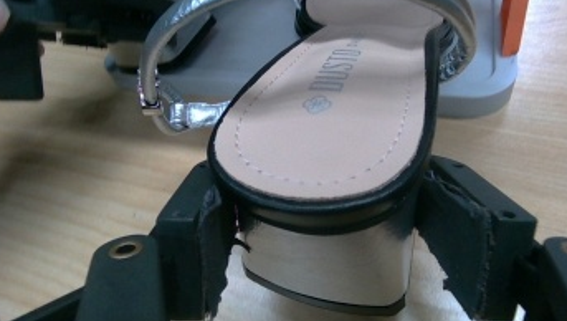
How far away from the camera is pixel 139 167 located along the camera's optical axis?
0.187 m

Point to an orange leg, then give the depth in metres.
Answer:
(518, 4), 0.156 metres

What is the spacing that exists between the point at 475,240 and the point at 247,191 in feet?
0.149

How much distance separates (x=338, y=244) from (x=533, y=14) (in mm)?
205

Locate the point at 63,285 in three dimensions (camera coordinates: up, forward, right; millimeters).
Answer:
(-52, 153, -92)

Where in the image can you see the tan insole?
[336, 118]

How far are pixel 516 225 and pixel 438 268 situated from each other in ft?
0.222

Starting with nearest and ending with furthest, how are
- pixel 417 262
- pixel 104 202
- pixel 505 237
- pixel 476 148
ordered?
pixel 505 237 → pixel 417 262 → pixel 476 148 → pixel 104 202

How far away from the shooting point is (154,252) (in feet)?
0.208

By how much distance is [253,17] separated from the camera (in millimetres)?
241

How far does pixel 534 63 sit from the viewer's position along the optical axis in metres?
0.173

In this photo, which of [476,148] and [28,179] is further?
[28,179]

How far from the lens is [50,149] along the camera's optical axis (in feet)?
0.695

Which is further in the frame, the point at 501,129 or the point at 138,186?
the point at 138,186

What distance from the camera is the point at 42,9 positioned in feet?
0.441

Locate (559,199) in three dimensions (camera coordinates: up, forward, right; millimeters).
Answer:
(-14, 129, 103)

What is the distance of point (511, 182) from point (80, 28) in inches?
7.32

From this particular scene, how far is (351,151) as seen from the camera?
2.92 inches

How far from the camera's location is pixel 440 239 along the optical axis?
0.262 feet
